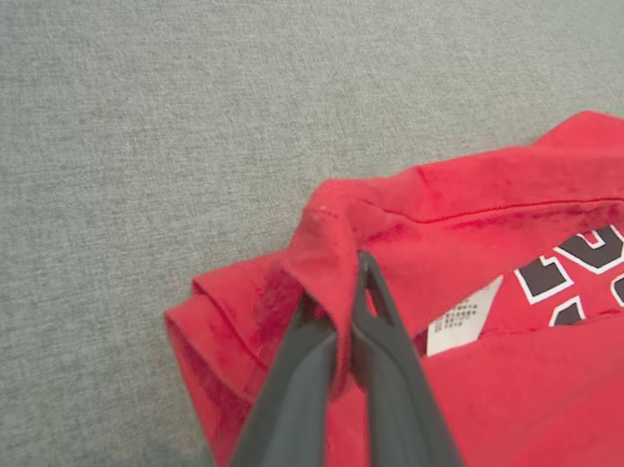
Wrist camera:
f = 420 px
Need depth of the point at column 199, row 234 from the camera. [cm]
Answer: 14.7 centimeters.
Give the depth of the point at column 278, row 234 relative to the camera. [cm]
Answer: 15.6 centimeters.
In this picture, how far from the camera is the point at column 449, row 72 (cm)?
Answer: 22.4 centimeters.
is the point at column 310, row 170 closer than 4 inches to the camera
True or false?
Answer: False.
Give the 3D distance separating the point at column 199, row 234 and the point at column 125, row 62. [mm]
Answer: 79 millimeters.
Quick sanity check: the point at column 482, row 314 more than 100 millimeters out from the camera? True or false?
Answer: True.
